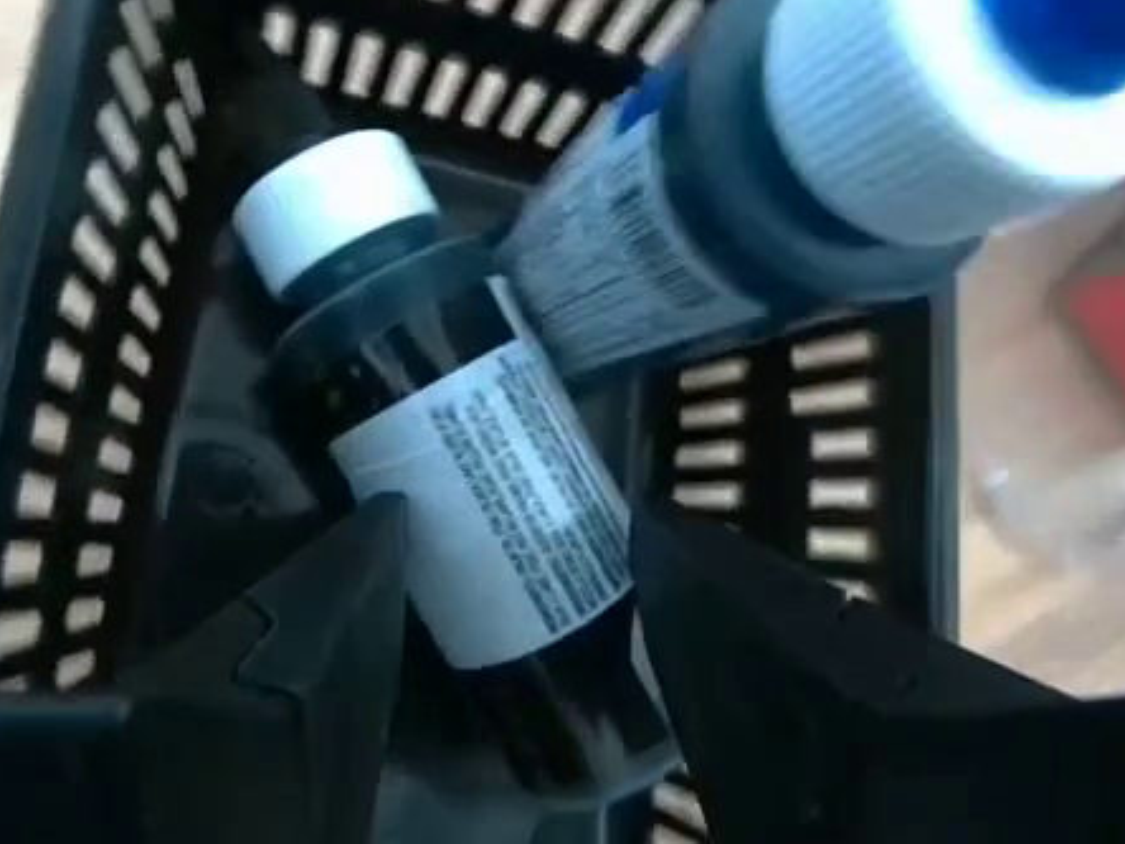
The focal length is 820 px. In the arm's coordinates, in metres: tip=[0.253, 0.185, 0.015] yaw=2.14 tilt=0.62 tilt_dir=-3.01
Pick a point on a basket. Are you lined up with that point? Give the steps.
Basket: pixel (467, 34)
Spot straight below the gripper: (523, 538)
Offset right in the picture ≈ -0.006 m
Offset up in the picture ≈ 0.076 m
Picture right, in the arm's axes = (cos(yaw), sin(yaw)) = (cos(2.14), sin(2.14)) = (-0.539, 0.842)
Picture up, in the arm's axes = (-sin(yaw), cos(yaw)) = (-0.842, -0.539)
Move = offset right · picture right + offset up · picture up = -0.006 · (-0.539, 0.842) + 0.076 · (-0.842, -0.539) = (-0.061, -0.046) m
Goal = tip + move = (0.253, 0.185) + (-0.061, -0.046) = (0.192, 0.139) m
Distance to move = √((-0.061)² + (-0.046)²) = 0.076 m
Lined up (within 0.02 m)? 0.076 ≥ 0.02, so no
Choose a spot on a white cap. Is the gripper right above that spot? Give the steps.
White cap: pixel (1012, 145)
Spot straight below the gripper: (523, 538)
Offset right in the picture ≈ 0.022 m
Offset up in the picture ≈ 0.030 m
Picture right, in the arm's axes = (cos(yaw), sin(yaw)) = (cos(2.14), sin(2.14)) = (-0.539, 0.842)
Picture up, in the arm's axes = (-sin(yaw), cos(yaw)) = (-0.842, -0.539)
Move = offset right · picture right + offset up · picture up = 0.022 · (-0.539, 0.842) + 0.030 · (-0.842, -0.539) = (-0.037, 0.002) m
Goal = tip + move = (0.253, 0.185) + (-0.037, 0.002) = (0.216, 0.187) m
Distance to move = √((-0.037)² + 0.002²) = 0.037 m
Lined up (within 0.02 m)? 0.037 ≥ 0.02, so no
